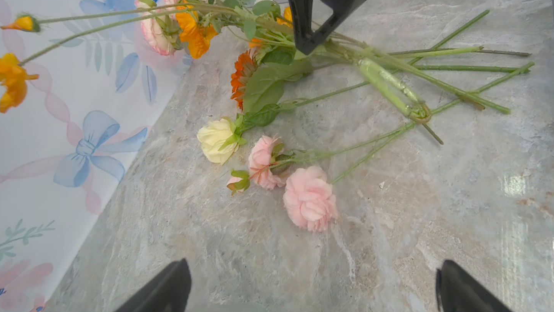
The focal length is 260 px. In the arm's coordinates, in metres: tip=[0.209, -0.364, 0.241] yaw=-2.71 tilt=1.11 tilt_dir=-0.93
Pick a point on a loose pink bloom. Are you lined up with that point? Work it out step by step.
Loose pink bloom: at (311, 199)
Where the gripper would land if it went straight down: (396, 302)
Gap right in the image ~ -0.073 m
Gap up in the image ~ 0.095 m
Image right, in the arm's axes = (cos(yaw), sin(yaw)) = (cos(-2.71), sin(-2.71)) = (-0.908, -0.418)
Image up, in the arm's axes = (-sin(yaw), cos(yaw)) = (0.418, -0.908)
Move = gap right * image right + gap up * image up = -0.073 * (-0.908, -0.418) + 0.095 * (0.418, -0.908) = (0.106, -0.056) m
New position = tip + move = (0.209, -0.364) + (0.106, -0.056) = (0.315, -0.420) m
Length of the move = sqrt(0.106**2 + (-0.056)**2) = 0.120 m
Lined up (within 0.02 m)? 0.120 >= 0.02, so no
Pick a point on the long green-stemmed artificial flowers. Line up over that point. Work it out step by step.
Long green-stemmed artificial flowers: at (268, 85)
Where the gripper would land if it went straight down: (396, 302)
Gap right in the image ~ -0.157 m
Gap up in the image ~ 0.307 m
Image right, in the arm's axes = (cos(yaw), sin(yaw)) = (cos(-2.71), sin(-2.71)) = (-0.908, -0.418)
Image up, in the arm's axes = (-sin(yaw), cos(yaw)) = (0.418, -0.908)
Move = gap right * image right + gap up * image up = -0.157 * (-0.908, -0.418) + 0.307 * (0.418, -0.908) = (0.271, -0.213) m
New position = tip + move = (0.209, -0.364) + (0.271, -0.213) = (0.480, -0.577) m
Length of the move = sqrt(0.271**2 + (-0.213)**2) = 0.345 m
Lined up to begin with (within 0.02 m)? 0.345 >= 0.02, so no
